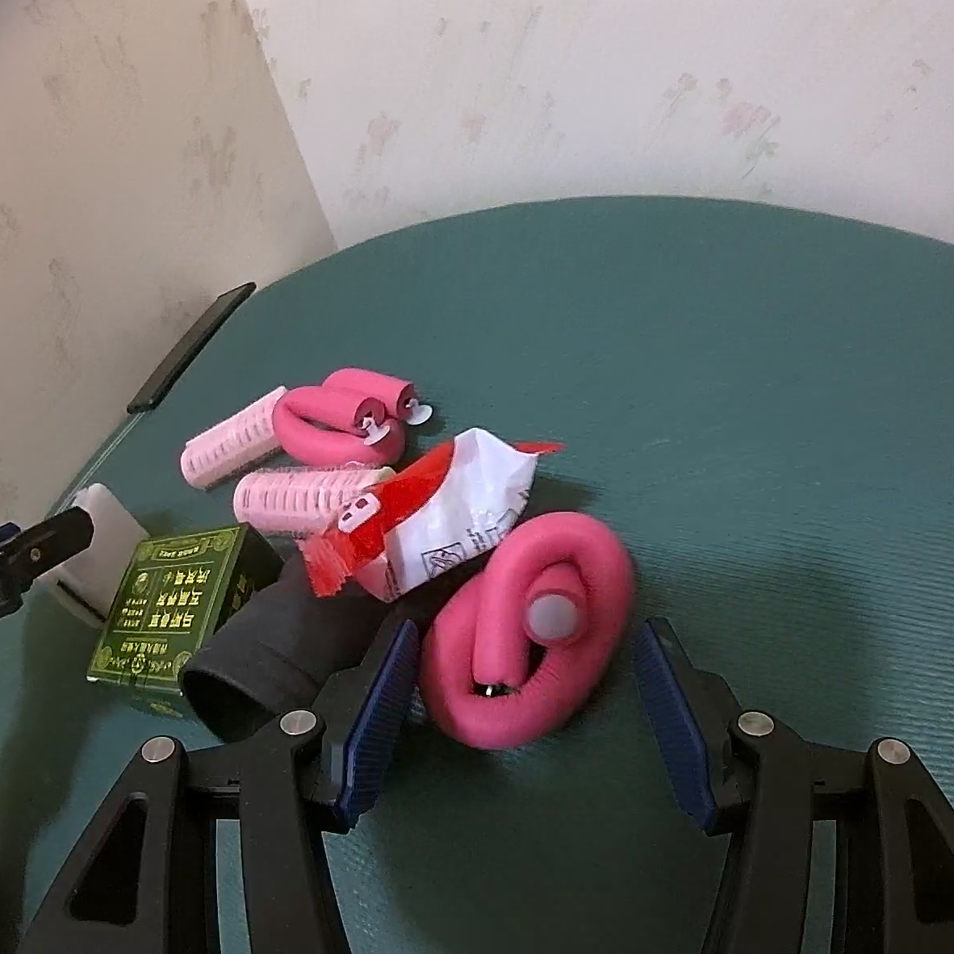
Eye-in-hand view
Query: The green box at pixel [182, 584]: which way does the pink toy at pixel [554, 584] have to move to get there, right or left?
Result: Left.
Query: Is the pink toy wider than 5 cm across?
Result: No.
